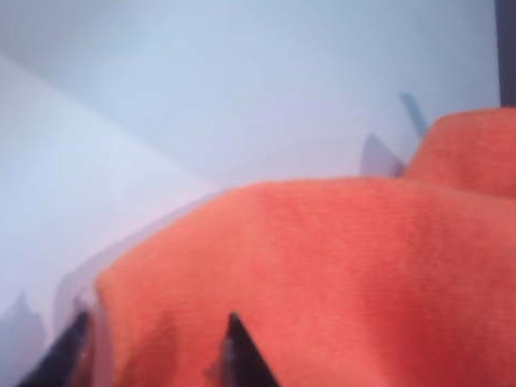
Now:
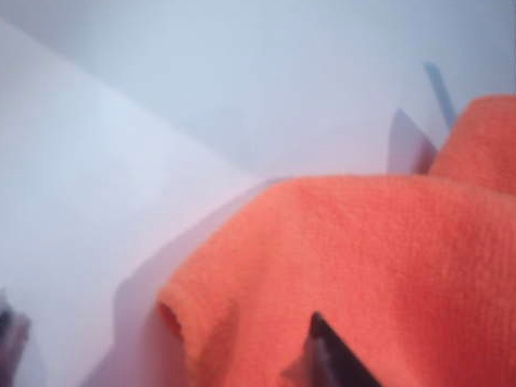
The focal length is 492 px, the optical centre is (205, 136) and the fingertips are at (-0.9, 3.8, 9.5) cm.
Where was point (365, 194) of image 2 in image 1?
[324, 195]
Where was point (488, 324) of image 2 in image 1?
[444, 314]
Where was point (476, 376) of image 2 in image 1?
[435, 370]
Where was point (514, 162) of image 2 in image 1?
[472, 170]
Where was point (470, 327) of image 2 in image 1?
[428, 320]
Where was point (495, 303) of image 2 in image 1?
[450, 292]
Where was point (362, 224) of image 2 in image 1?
[321, 225]
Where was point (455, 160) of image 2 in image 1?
[421, 172]
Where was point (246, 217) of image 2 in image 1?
[198, 219]
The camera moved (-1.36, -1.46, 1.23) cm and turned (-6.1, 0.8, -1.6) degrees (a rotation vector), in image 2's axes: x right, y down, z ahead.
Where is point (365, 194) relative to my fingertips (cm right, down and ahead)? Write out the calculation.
In image 1: (324, 195)
Lens distortion: small
Without the rotation = (324, 195) rotated by (6.1, -0.8, 1.6) degrees = (315, 145)
Shift in x = 315 - 365 = -50 px
Pixels from centre = 315 - 205 = 110 px
Depth = (focal length * move right - pixels from centre * move ahead) / shift = (492 * (-1.36) - 110 * 1.23) / (-50) = (-669.12 - 135.3) / (-50) = -804.42 / (-50) = 16.1 cm
Right of the camera = (x - centre x) * depth / focal length = (365 - 205) * 16.1 / 492 = 5.2 cm
Down from the camera = (y - centre y) * depth / focal length = (194 - 136) * 16.1 / 492 = 1.9 cm
Offset = (right, down, depth) - fingertips = (5.2, 1.9, 16.1) - (-0.9, 3.8, 9.5) = (6.1, -1.9, 6.6) cm
Would the fingertips close on that exact spot? no
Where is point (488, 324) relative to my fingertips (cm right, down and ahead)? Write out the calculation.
In image 1: (444, 314)
Lens distortion: small
Without the rotation = (444, 314) rotated by (6.1, -0.8, 1.6) degrees = (424, 262)
Shift in x = 424 - 488 = -64 px
Pixels from centre = 424 - 205 = 219 px
Depth = (focal length * move right - pixels from centre * move ahead) / shift = (492 * (-1.36) - 219 * 1.23) / (-64) = (-669.12 - 269.37) / (-64) = -938.49 / (-64) = 14.7 cm
Right of the camera = (x - centre x) * depth / focal length = (488 - 205) * 14.7 / 492 = 8.5 cm
Down from the camera = (y - centre y) * depth / focal length = (324 - 136) * 14.7 / 492 = 5.6 cm
Offset = (right, down, depth) - fingertips = (8.5, 5.6, 14.7) - (-0.9, 3.8, 9.5) = (9.4, 1.8, 5.2) cm
Would the fingertips close on that exact spot? no
